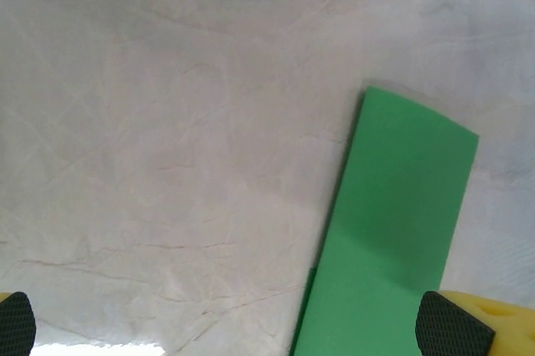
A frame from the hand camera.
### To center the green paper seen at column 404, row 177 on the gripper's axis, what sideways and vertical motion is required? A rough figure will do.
Right by 11 cm and down by 4 cm

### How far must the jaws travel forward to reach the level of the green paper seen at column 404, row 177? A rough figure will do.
14 cm

